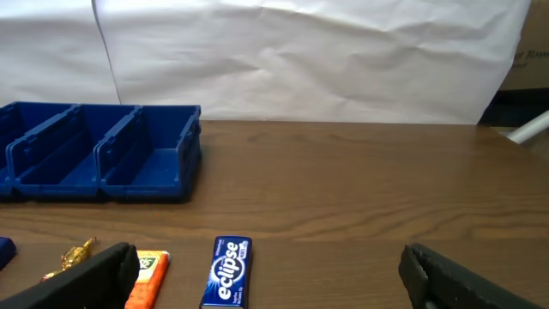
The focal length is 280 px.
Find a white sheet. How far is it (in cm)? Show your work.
Location: (300, 59)
Endpoints: (111, 62), (512, 62)
Apparent span = 512 - 111 = 401 px
Actual span: about 81.3 cm
Depth = focal length * actual span / apparent span = 280 * 81.3 / 401 = 56.8 cm
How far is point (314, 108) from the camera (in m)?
0.61
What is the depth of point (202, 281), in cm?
27.7
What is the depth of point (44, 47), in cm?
52.8
